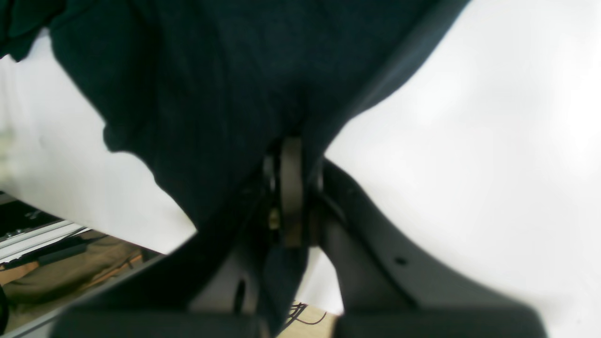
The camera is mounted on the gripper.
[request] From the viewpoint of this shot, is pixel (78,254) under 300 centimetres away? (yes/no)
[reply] yes
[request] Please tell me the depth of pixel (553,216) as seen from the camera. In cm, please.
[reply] 13 centimetres
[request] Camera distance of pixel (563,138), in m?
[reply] 0.12 metres
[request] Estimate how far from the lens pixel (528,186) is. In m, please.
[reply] 0.13 metres
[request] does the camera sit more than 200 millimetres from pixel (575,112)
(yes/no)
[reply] no
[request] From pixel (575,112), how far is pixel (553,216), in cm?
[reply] 5 centimetres
